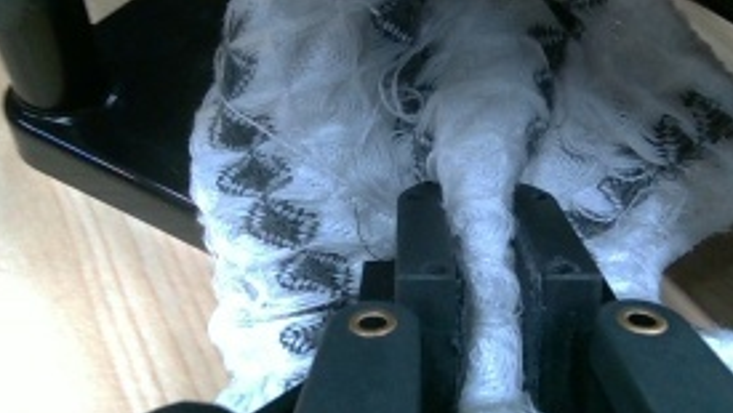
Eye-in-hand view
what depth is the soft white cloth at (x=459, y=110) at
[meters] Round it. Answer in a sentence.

The soft white cloth at (x=459, y=110) has a depth from the camera of 0.10 meters.

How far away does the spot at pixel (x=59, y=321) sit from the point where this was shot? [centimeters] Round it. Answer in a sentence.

Seen from the camera, the spot at pixel (x=59, y=321) lies at a depth of 11 centimeters.

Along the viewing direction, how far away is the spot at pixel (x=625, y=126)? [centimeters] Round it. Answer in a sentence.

Relative to the camera, the spot at pixel (x=625, y=126) sits at a depth of 10 centimeters.

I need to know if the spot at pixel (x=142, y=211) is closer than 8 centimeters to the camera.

no

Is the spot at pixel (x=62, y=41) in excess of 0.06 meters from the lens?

yes

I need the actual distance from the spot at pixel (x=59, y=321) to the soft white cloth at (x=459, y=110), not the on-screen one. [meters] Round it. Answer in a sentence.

Measured point to point, the spot at pixel (x=59, y=321) and the soft white cloth at (x=459, y=110) are 0.08 meters apart.

